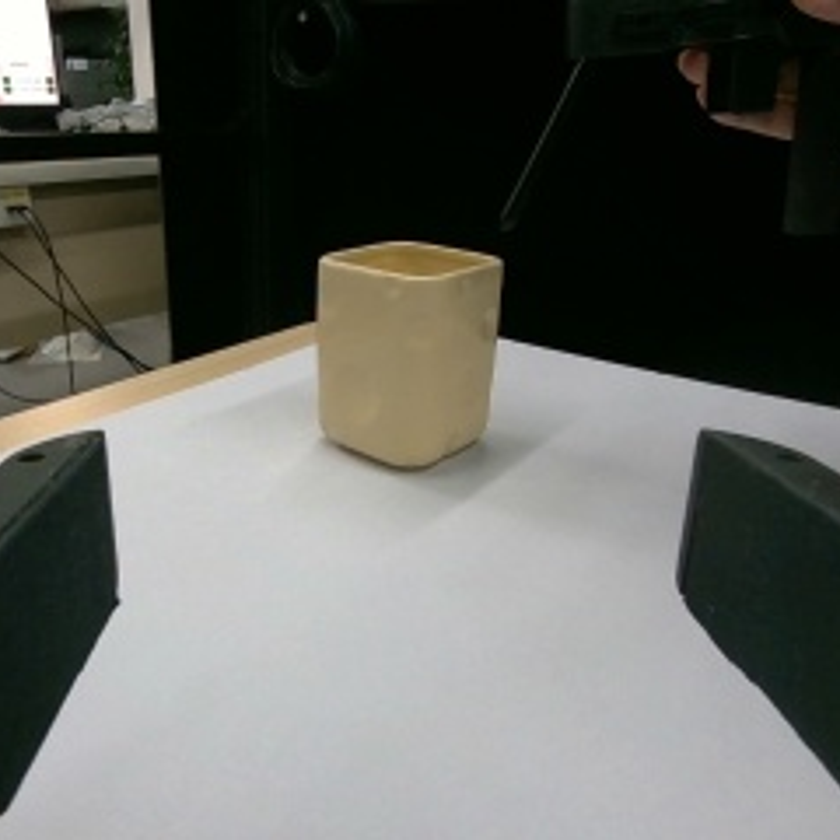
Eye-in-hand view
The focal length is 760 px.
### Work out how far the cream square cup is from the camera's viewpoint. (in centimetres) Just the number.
37.9

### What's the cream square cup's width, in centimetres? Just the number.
9.5

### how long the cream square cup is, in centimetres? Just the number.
13.4

